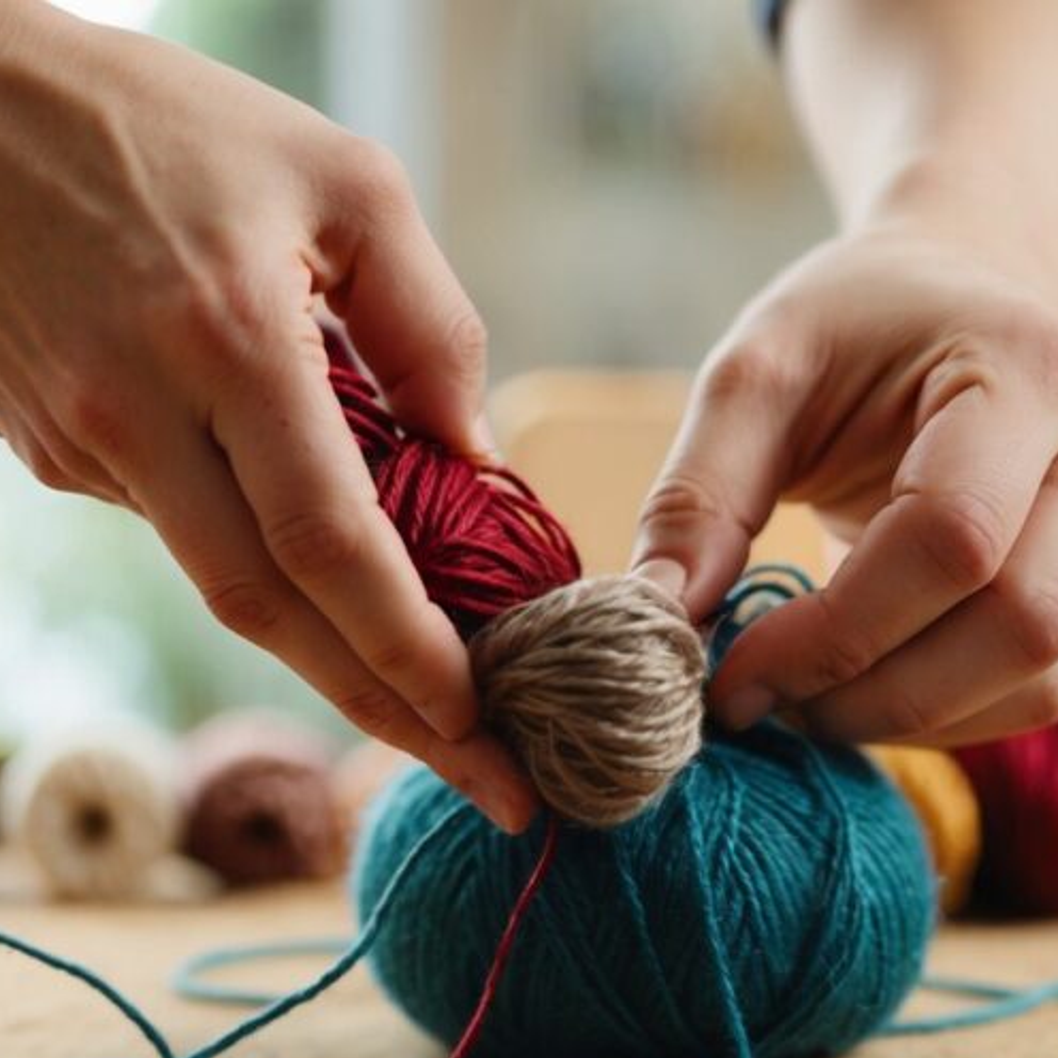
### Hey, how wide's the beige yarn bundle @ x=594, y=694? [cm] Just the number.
4.2

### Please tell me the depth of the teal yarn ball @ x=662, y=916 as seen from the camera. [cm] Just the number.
66.6

